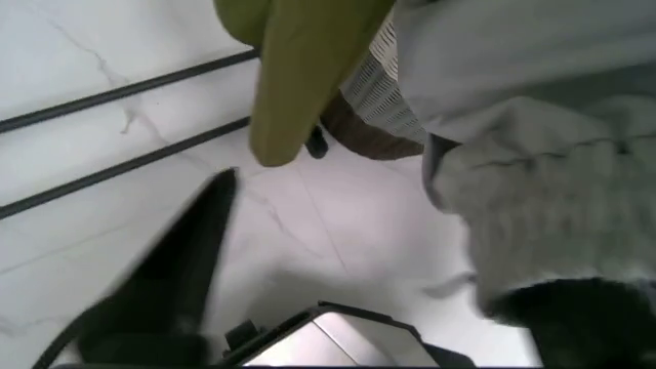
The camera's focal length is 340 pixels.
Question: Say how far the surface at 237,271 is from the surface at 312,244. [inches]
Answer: 6.5 in

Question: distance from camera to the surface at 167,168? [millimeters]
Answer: 663 mm

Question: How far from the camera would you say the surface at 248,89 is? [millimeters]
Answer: 755 mm

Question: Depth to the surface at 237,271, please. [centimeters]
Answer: 66.4 cm

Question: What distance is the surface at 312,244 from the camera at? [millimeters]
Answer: 726 mm

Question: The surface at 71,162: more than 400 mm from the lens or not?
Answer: Yep

